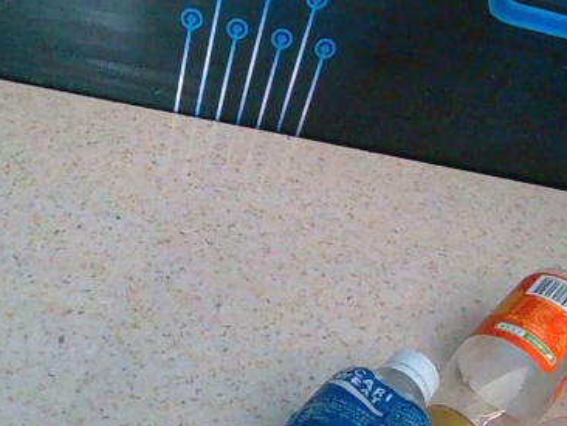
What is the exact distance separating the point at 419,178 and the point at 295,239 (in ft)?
0.53

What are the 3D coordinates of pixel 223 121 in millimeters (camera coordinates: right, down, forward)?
(-53, -81, 532)

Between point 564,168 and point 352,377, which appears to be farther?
point 564,168

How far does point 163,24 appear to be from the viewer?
1.551ft

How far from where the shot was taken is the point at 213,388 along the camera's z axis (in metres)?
0.33

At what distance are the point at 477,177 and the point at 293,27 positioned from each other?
22.8 centimetres

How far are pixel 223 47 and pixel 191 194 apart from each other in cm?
13.0

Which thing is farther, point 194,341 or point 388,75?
point 388,75

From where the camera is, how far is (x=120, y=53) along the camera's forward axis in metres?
0.49

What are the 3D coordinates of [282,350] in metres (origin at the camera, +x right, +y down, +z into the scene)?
(-0.001, 0.083, 0.364)

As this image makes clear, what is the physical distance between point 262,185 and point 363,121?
124 millimetres

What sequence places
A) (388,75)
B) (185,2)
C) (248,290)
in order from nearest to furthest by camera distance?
(248,290) < (185,2) < (388,75)

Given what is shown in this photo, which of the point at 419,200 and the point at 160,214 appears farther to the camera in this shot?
the point at 419,200

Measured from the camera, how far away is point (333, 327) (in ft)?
1.27

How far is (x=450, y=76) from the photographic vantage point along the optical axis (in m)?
0.52

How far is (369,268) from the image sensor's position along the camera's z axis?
438mm

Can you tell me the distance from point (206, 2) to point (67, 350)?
28.1cm

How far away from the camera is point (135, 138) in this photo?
0.48 meters

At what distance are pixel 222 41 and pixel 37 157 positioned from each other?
0.17 metres

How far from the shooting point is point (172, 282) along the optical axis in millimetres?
380

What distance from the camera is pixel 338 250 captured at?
44.4cm

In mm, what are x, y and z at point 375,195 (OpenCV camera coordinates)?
(77, -14, 505)

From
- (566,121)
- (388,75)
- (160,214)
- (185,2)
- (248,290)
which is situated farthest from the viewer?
(566,121)
